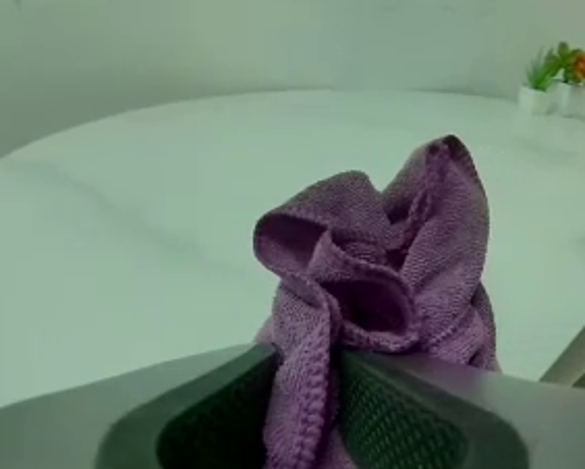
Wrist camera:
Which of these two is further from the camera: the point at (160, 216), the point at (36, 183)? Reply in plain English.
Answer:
Of the point at (160, 216) and the point at (36, 183), the more distant from the viewpoint is the point at (36, 183).
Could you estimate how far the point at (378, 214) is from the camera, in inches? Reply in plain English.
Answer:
The z-distance from the camera to the point at (378, 214) is 4.4 inches.
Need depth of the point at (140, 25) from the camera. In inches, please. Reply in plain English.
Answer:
The point at (140, 25) is at a depth of 18.3 inches.
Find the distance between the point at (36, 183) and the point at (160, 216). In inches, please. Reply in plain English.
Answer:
Between the point at (36, 183) and the point at (160, 216), the distance is 6.9 inches.
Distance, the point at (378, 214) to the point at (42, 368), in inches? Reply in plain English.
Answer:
As the crow flies, the point at (378, 214) to the point at (42, 368) is 6.9 inches.
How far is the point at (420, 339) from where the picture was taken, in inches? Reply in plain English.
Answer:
The camera sees the point at (420, 339) at a depth of 4.0 inches.
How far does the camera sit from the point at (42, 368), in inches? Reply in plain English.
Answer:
From the lens, the point at (42, 368) is about 5.1 inches away.
